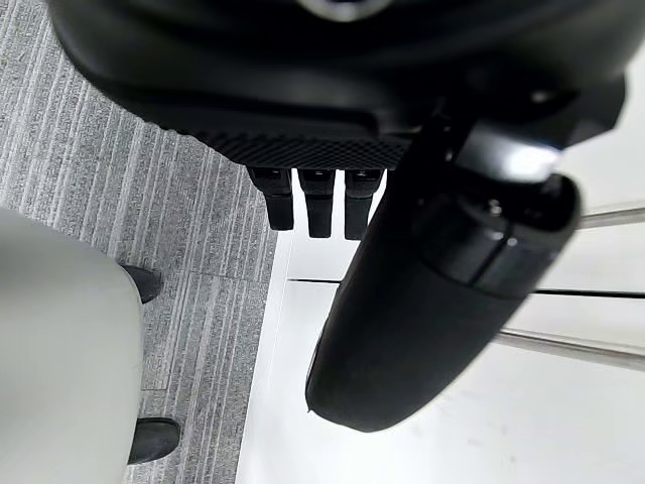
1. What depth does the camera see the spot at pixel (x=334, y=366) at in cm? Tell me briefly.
Depth: 6.5 cm.
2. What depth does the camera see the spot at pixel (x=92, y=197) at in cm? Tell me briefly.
Depth: 48.3 cm.
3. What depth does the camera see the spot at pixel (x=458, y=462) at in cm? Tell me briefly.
Depth: 19.9 cm.
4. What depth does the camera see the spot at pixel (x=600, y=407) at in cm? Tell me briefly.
Depth: 14.1 cm.
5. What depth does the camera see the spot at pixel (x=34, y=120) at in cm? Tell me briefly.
Depth: 45.1 cm.
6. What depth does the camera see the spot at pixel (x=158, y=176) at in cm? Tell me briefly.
Depth: 52.9 cm.
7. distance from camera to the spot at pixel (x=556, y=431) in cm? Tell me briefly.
15.5 cm from the camera.
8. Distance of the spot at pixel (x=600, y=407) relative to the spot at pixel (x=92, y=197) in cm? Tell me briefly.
Somewhere around 65.0 cm.
